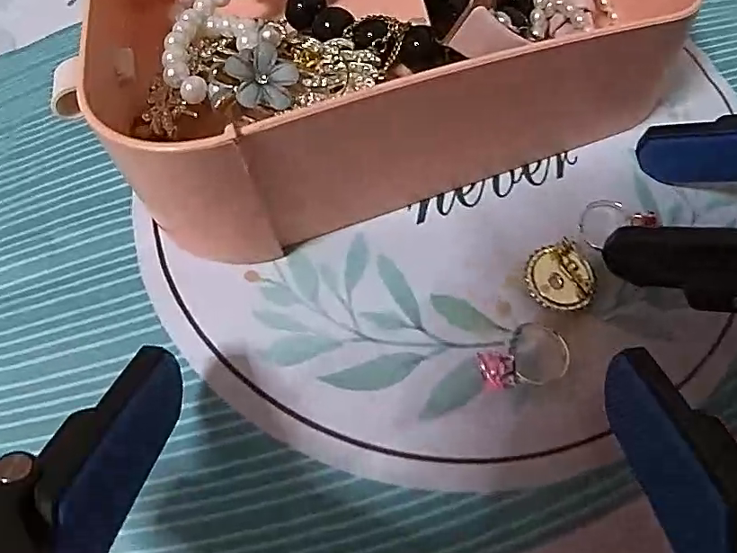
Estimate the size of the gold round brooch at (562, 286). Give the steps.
Real span ≈ 1.8 cm
Edge pixels: (545, 245), (573, 312)
Apparent span = √((573 − 545)² + (312 − 245)²) = 73 px
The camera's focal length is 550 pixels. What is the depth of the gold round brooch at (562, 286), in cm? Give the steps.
Depth = focal length × real span ÷ apparent span = 550 × 1.8 ÷ 73 = 13.6 cm
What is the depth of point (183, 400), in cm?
12.3
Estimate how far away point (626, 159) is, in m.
0.156
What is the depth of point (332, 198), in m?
0.133
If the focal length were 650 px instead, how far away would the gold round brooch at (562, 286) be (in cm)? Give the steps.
Depth = focal length × real span ÷ apparent span = 650 × 1.8 ÷ 73 = 16.0 cm
